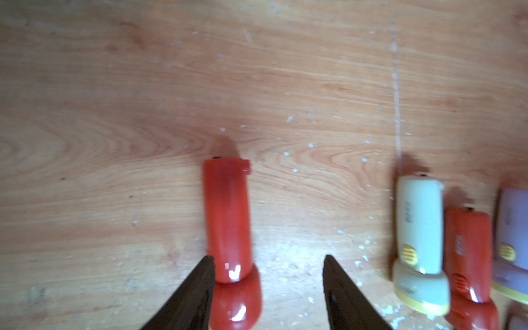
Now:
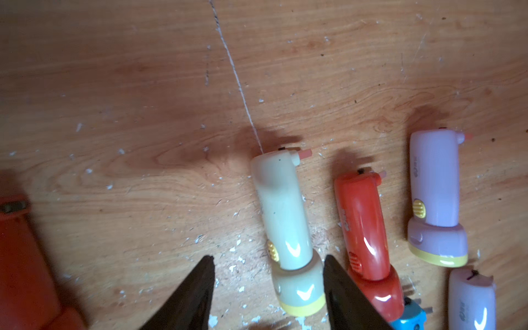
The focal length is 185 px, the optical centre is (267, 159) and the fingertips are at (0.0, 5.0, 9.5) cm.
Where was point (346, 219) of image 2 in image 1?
[461, 245]
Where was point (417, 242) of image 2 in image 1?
[502, 279]
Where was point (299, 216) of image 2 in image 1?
[439, 232]
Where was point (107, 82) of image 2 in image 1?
[317, 91]
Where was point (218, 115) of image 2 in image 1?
[378, 137]
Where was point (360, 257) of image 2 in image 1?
[469, 279]
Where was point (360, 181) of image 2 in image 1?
[478, 216]
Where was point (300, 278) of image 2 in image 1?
[432, 281]
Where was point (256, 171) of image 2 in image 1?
[407, 188]
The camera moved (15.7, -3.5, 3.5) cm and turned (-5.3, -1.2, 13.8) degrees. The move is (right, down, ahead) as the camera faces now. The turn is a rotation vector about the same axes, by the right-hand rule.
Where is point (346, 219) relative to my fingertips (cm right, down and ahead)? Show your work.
Match in image 1: (461, 245)
Lens distortion: small
With the camera's turn undone = (461, 245) rotated by (5.3, 1.2, -13.8) degrees = (477, 179)
Disparity in x = 477 - 346 = 131 px
Pixels from centre = 477 - 267 = 210 px
Depth = (focal length * move right - pixels from centre * move ahead) / disparity = (185 * 15.7 - 210 * 3.5) / 131 = (2904.5 - 735) / 131 = 2169.5 / 131 = 16.6 cm
Right of the camera ≈ 7.1 cm
Down from the camera ≈ 5.0 cm
From the fingertips = (right, down, depth) - fingertips = (7.1, 5.0, 16.6) - (0.0, 5.0, 9.5) = (7.1, 0.0, 7.1) cm
Between the fingers? no
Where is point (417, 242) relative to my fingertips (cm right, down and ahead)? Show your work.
Match in image 1: (502, 279)
Lens distortion: small
With the camera's turn undone = (502, 279) rotated by (5.3, 1.2, -13.8) degrees = (522, 201)
Disparity in x = 522 - 417 = 105 px
Pixels from centre = 522 - 267 = 255 px
Depth = (focal length * move right - pixels from centre * move ahead) / disparity = (185 * 15.7 - 255 * 3.5) / 105 = (2904.5 - 892.5) / 105 = 2012 / 105 = 19.2 cm
Right of the camera ≈ 15.6 cm
Down from the camera ≈ 8.0 cm
From the fingertips = (right, down, depth) - fingertips = (15.6, 8.0, 19.2) - (0.0, 5.0, 9.5) = (15.6, 3.0, 9.7) cm
Between the fingers? no
